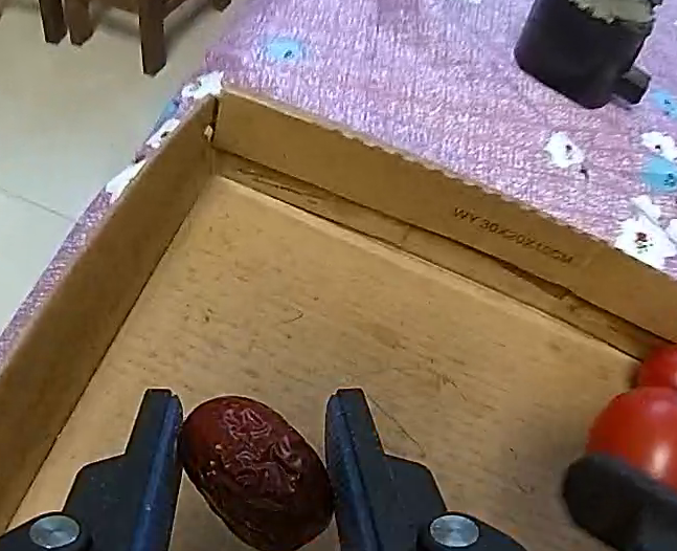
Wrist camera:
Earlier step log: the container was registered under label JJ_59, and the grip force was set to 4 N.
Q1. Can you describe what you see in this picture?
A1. Two black gripper jaws are around a wrinkled dark red fruit in an open cardboard box, with shiny red round items at the right and a flowered purple cloth beyond.

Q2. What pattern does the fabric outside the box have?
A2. It has white and blue flowers on a purple background.

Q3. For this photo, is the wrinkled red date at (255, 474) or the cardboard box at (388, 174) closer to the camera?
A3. The wrinkled red date is the nearer one.

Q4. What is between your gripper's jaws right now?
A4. A wrinkled, dark red fruit that looks like a dried date is between the jaws.

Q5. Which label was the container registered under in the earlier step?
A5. JJ_59

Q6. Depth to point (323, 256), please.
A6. Depth: 0.207 meters.

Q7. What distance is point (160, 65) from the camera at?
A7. That's 1.299 meters.

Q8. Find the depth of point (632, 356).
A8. Around 0.219 meters.

